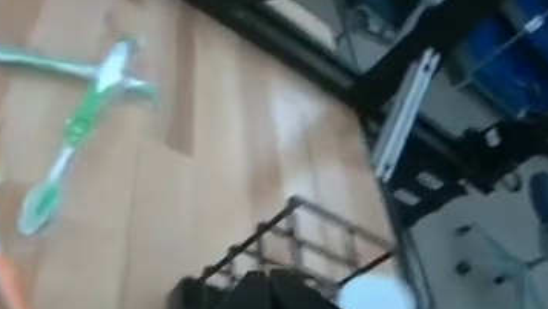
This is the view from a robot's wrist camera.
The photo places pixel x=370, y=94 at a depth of 61.8 centimeters.
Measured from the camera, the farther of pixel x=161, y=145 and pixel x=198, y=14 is pixel x=198, y=14.
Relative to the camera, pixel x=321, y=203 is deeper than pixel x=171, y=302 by 17.4 centimeters.
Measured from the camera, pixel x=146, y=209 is 30.1 centimeters away.
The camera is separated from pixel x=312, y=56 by 59.9 centimeters.
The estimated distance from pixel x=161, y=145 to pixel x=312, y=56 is 29.8 centimeters.
